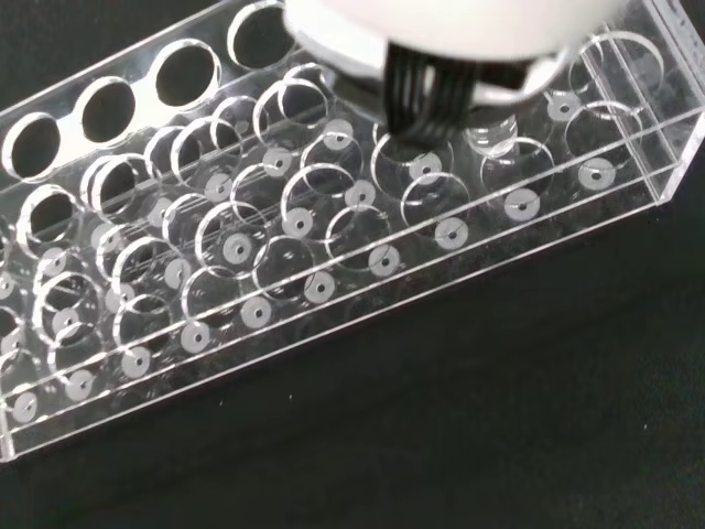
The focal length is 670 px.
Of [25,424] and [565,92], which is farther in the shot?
[25,424]

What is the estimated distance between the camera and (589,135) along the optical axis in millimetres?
214

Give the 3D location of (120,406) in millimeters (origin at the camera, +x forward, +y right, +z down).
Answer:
(243, -84, 50)

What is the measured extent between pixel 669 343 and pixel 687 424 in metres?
0.02

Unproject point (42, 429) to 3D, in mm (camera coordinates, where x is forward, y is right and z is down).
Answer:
(248, -114, 60)

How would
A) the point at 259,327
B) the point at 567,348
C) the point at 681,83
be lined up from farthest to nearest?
the point at 259,327
the point at 567,348
the point at 681,83

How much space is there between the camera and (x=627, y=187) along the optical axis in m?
0.21

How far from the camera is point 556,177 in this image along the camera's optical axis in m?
0.21

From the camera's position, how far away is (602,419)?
202 mm

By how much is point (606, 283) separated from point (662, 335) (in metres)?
0.02

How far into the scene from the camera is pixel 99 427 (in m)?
0.24

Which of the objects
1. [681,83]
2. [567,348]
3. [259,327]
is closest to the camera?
[681,83]

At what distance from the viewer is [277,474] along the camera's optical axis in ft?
0.74

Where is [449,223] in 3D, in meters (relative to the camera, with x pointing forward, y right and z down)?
(0.221, 0.031, -0.014)

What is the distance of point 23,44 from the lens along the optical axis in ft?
0.96

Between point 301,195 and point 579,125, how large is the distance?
95 mm

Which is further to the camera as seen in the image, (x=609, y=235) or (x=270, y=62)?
(x=270, y=62)

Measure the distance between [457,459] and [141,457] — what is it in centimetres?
11.1

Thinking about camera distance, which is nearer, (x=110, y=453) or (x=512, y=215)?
(x=512, y=215)

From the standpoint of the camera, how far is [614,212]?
212mm

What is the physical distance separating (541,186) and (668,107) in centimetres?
5.9

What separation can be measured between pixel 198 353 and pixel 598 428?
0.13 meters

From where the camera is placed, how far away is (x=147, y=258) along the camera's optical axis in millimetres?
247
